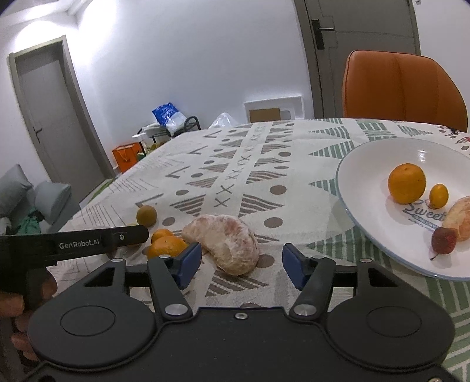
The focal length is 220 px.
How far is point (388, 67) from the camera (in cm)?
48.9
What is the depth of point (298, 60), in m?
1.31
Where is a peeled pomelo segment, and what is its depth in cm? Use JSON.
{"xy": [223, 244], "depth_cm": 18.7}
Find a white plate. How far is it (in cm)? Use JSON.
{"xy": [347, 191], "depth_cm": 17.5}
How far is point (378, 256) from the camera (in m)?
0.15
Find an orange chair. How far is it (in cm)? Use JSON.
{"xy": [402, 88], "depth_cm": 50.0}
